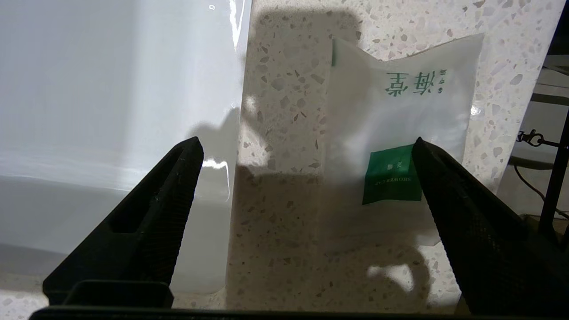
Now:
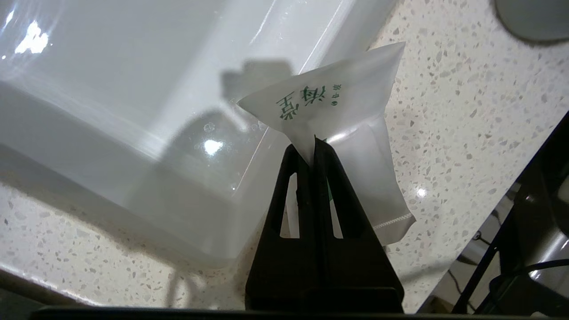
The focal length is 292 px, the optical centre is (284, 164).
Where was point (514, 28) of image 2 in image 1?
out of view
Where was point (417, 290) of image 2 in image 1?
hidden
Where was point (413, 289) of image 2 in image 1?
hidden
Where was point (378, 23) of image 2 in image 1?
out of view
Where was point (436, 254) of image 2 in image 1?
hidden
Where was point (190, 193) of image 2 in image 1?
hidden
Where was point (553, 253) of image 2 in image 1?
out of view
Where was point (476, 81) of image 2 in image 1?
out of view
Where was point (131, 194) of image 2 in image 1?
hidden
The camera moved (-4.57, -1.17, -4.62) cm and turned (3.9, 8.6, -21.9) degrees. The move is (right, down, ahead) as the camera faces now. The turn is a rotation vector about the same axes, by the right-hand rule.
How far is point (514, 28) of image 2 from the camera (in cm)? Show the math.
Same point in image 1: out of view, so can't triangulate
Depth: about 16.2 cm
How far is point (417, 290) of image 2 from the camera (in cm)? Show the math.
Same point in image 1: hidden, so can't triangulate
Depth: about 19.8 cm
